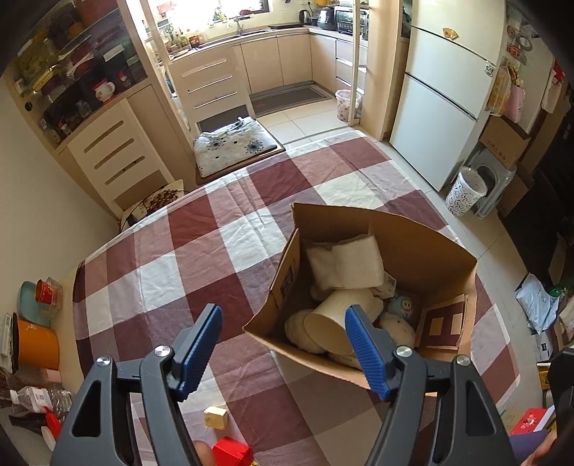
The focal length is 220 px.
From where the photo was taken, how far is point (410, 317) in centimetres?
28.9

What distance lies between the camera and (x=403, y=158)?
140.4 cm

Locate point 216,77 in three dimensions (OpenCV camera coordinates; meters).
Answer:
(-0.342, -0.878, 0.844)

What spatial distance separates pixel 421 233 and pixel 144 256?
498mm

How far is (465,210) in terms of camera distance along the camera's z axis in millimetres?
1079

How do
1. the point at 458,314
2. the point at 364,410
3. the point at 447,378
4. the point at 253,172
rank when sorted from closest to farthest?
the point at 447,378 → the point at 458,314 → the point at 364,410 → the point at 253,172

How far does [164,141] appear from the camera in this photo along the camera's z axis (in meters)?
0.872

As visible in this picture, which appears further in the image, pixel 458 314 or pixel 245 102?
pixel 245 102

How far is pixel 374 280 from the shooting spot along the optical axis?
9.16 inches

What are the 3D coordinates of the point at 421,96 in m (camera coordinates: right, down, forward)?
(0.860, -0.934, 0.917)

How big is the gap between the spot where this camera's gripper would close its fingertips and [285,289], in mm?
127

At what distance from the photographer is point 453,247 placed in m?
0.192

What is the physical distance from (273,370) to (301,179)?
37.2 cm

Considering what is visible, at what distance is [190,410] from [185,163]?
1.114 m

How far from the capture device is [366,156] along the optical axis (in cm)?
46.9

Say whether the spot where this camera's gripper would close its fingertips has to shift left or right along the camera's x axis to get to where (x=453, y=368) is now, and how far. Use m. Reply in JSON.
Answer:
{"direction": "right", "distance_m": 0.066}

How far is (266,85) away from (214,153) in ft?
5.291

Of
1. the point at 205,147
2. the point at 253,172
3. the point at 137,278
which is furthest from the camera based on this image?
the point at 205,147

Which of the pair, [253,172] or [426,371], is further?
[253,172]

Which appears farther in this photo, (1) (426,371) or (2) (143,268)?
(2) (143,268)

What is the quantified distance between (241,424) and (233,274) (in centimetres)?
26.2

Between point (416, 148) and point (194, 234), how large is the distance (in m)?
1.524

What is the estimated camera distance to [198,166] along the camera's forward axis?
0.943m

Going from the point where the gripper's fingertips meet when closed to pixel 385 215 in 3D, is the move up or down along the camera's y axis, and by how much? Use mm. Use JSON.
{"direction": "up", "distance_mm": 68}

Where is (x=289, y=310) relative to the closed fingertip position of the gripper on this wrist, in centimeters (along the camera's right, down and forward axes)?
(1.1, 6.1, 19.3)

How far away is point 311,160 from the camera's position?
0.476 m

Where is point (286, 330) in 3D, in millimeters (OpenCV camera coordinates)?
(5, 114, 288)
